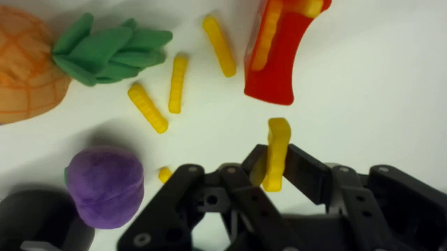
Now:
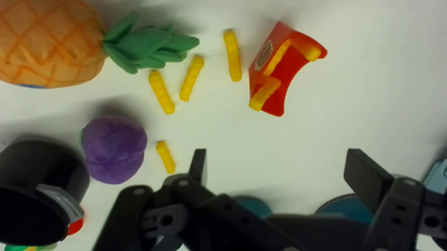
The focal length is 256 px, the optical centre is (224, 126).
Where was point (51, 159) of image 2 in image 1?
[44, 209]
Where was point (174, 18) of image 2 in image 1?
[142, 15]
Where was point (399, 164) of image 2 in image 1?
out of view
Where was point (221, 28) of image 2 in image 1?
[197, 15]
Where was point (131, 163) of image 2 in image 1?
[126, 200]
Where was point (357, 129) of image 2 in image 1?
[403, 108]
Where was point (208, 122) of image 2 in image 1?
[212, 135]
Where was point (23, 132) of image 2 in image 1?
[15, 183]
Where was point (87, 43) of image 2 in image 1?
[28, 58]
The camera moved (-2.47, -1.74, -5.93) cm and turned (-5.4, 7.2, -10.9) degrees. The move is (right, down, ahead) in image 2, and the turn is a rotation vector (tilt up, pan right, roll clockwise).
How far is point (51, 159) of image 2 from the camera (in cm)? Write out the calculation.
Same point in image 1: (44, 209)
Lens distortion: small
With the camera's turn undone = (44, 209) rotated by (5.4, -7.2, 10.9) degrees = (-16, 149)
Disparity in x = -16 − 51 = -67 px
Pixels from centre = -16 − 224 = -240 px
Depth = (focal length × move right − pixels from centre × move ahead) / disparity = (256 × (-2.47) − (-240) × (-5.93)) / (-67) = (-632.32 − 1423.2) / (-67) = -2055.52 / (-67) = 30.7 cm
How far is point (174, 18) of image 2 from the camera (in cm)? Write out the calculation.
Same point in image 1: (142, 15)
Lens distortion: small
With the camera's turn undone = (142, 15) rotated by (5.4, -7.2, 10.9) degrees = (127, -39)
Disparity in y = -39 − 18 = -57 px
Pixels from centre = -39 − 126 = -165 px
Depth = (focal length × move down − pixels from centre × move ahead) / disparity = (256 × (-1.74) − (-165) × (-5.93)) / (-57) = (-445.44 − 978.45) / (-57) = -1423.89 / (-57) = 25.0 cm
